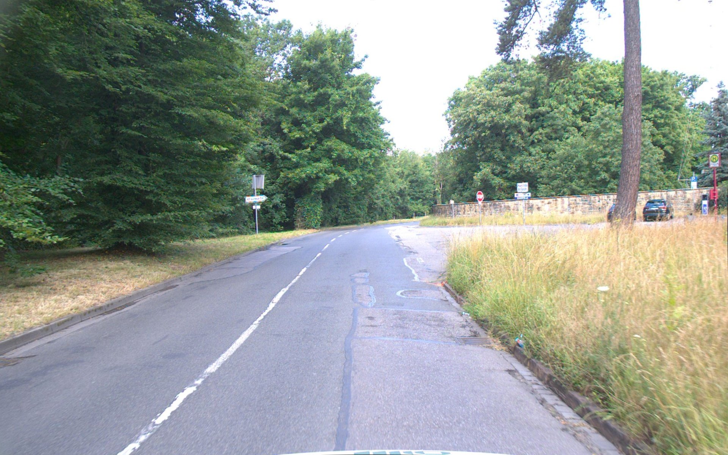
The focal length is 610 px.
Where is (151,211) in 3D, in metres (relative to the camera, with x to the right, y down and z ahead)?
(-7.29, -0.40, 20.38)

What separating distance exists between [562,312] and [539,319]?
0.57 m

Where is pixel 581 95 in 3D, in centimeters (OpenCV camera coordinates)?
(2633, -1522, 7635)

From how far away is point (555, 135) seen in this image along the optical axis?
7921 centimetres

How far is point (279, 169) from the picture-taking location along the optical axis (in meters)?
56.2

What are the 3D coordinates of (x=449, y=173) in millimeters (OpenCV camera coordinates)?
(10430, -6266, 79732)

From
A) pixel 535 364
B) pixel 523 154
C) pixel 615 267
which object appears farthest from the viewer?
pixel 523 154

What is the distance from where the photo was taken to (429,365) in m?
6.30

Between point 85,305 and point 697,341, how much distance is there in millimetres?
10148

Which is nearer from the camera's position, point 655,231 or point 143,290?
point 655,231

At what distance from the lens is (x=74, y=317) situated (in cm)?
1027

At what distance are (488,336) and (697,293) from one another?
2.93 metres

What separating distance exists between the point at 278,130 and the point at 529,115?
36.0 meters

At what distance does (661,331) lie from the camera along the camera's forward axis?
4756 millimetres

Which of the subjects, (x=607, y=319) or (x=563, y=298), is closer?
(x=607, y=319)

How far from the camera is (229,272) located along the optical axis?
17.4 meters

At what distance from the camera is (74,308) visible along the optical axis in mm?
10646

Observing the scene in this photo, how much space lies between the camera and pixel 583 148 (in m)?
66.1

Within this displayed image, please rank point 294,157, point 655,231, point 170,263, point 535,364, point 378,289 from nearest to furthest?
point 535,364 < point 655,231 < point 378,289 < point 170,263 < point 294,157

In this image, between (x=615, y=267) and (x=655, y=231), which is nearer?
(x=615, y=267)

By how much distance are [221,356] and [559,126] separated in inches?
3057

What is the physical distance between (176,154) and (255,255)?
4.62 m

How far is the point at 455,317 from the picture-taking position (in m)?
9.33
